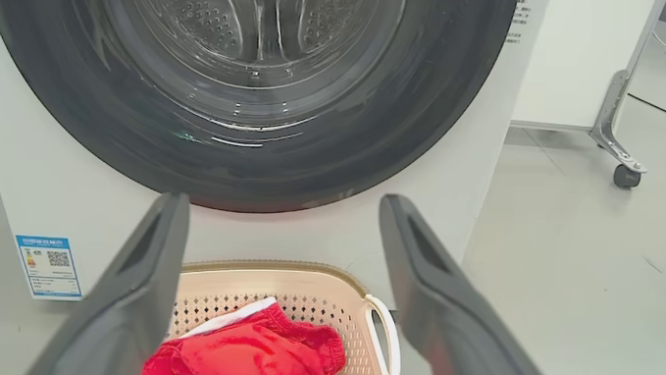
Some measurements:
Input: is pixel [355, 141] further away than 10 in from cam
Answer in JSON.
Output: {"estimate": true}
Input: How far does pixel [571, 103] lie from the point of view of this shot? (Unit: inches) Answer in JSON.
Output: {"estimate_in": 45.9}
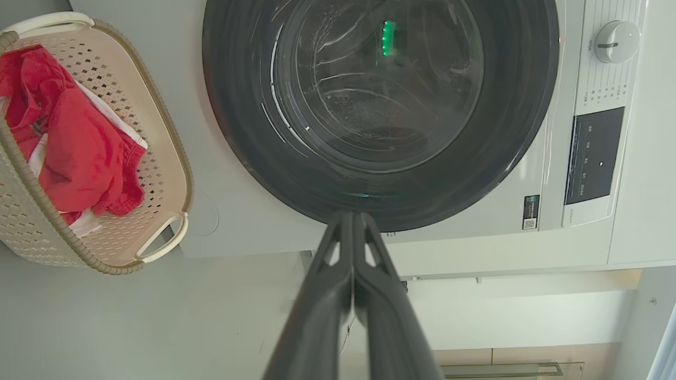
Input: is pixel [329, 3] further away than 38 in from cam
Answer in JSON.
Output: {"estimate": false}
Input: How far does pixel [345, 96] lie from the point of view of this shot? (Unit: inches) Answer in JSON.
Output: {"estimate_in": 20.3}
